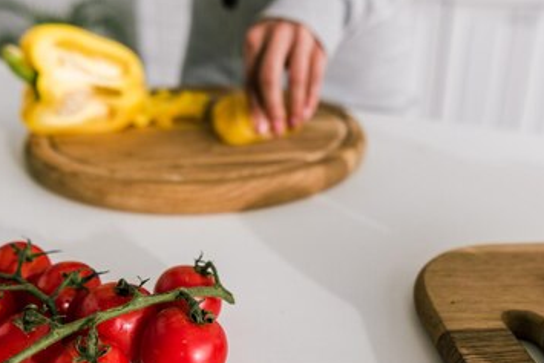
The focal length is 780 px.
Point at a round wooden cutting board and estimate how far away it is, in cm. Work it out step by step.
Pixel: (198, 166)
Opposite edges: (29, 172), (360, 156)
Size in the image = √((360 − 29)² + (172 − 156)²) = 331 px
Physical size ≈ 24.1 cm
Depth = focal length × physical size / size in the image = 780 × 24.1 / 331 = 56.8 cm
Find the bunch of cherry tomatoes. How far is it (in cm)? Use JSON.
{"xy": [51, 328], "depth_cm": 34.3}
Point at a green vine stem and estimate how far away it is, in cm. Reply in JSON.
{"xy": [77, 327], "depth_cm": 33.3}
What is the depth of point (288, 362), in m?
0.385
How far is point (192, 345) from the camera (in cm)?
34.5
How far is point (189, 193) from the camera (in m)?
0.532
